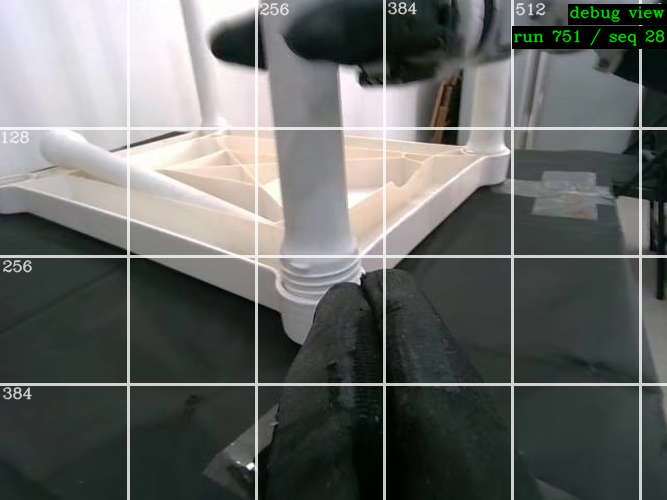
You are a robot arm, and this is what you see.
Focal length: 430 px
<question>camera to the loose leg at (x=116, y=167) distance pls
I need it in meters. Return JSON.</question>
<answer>{"result_m": 0.440}</answer>
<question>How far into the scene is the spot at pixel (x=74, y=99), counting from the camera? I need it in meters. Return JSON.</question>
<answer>{"result_m": 0.660}</answer>
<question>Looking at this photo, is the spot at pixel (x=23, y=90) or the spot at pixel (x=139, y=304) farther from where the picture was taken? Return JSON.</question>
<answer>{"result": "spot at pixel (x=23, y=90)"}</answer>
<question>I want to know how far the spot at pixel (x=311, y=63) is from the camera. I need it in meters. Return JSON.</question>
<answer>{"result_m": 0.187}</answer>
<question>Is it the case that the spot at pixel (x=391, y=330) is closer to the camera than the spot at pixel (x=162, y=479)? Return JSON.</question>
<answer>{"result": true}</answer>
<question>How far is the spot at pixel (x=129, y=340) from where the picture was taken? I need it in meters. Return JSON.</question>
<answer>{"result_m": 0.264}</answer>
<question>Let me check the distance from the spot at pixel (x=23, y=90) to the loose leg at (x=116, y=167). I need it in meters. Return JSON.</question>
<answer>{"result_m": 0.308}</answer>
